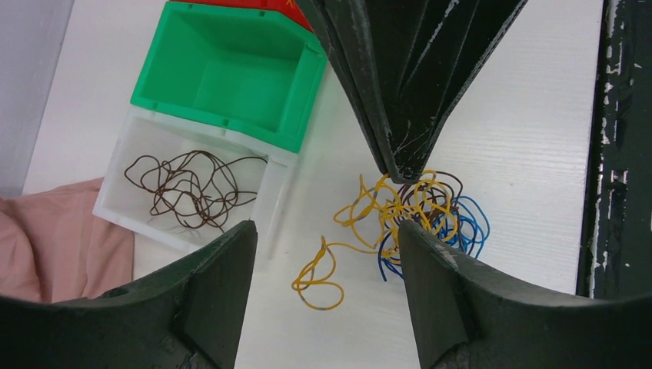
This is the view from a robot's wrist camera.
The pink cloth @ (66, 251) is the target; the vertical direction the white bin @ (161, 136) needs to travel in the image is down.
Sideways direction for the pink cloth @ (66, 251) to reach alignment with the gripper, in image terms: right.
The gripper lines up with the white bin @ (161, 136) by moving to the left.
